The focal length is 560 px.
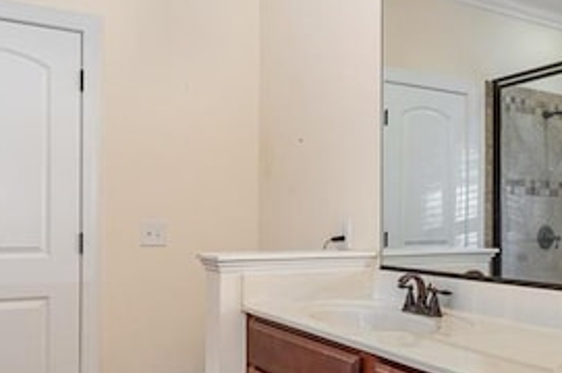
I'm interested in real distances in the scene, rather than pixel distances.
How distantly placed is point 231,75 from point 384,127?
1.09 metres

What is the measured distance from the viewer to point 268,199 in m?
2.82

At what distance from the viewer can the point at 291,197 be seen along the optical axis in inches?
103

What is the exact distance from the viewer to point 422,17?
195 cm

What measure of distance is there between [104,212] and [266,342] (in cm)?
120

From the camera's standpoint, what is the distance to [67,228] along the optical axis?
244 centimetres

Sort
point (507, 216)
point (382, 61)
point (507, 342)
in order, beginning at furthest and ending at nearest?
point (382, 61) > point (507, 216) > point (507, 342)

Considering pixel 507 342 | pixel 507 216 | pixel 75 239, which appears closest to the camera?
pixel 507 342

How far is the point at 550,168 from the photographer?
156 centimetres

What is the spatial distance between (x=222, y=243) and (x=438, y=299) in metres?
1.31

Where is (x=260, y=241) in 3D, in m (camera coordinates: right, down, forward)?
(-0.11, 0.29, 2.87)

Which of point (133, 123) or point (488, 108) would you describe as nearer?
point (488, 108)

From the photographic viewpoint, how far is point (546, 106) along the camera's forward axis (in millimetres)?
1577

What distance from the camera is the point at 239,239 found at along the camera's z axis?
285 centimetres

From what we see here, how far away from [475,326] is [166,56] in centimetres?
189

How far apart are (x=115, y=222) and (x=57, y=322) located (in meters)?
0.51

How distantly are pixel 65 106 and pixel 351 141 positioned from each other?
126cm

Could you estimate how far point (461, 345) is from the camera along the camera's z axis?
1280 mm

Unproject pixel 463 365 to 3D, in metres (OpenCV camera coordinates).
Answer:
(0.34, 0.34, 1.06)

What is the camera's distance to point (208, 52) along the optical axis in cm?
284

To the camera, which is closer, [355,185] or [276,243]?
[355,185]

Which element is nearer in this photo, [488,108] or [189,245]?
[488,108]

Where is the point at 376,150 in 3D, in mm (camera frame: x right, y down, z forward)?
(345, -125, 2108)
